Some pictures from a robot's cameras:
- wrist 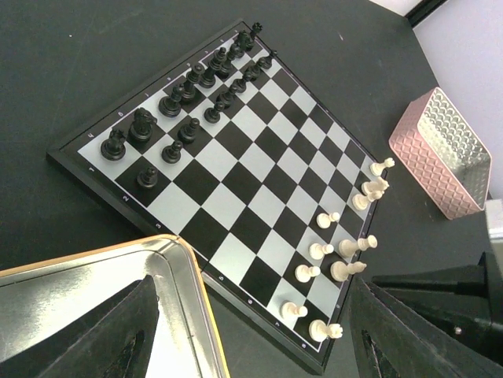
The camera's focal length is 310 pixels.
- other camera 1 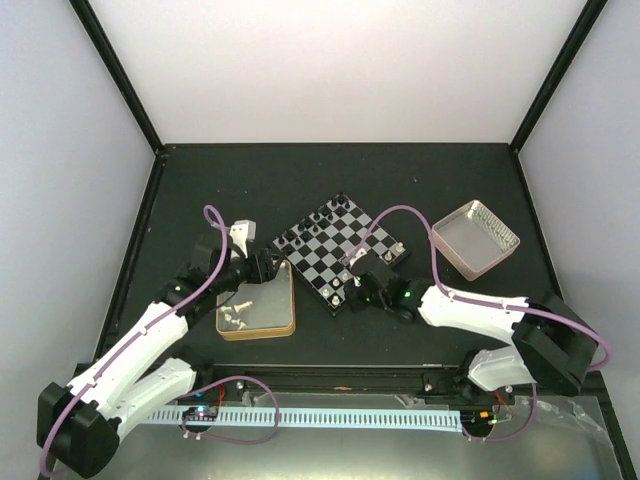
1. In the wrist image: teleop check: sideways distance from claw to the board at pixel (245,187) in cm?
Centering the tool tip on the board at pixel (245,187) calls for a sideways translation of 1.0 cm to the left.
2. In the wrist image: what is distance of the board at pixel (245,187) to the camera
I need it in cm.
The camera sees the board at pixel (245,187) at a depth of 28.9 cm.
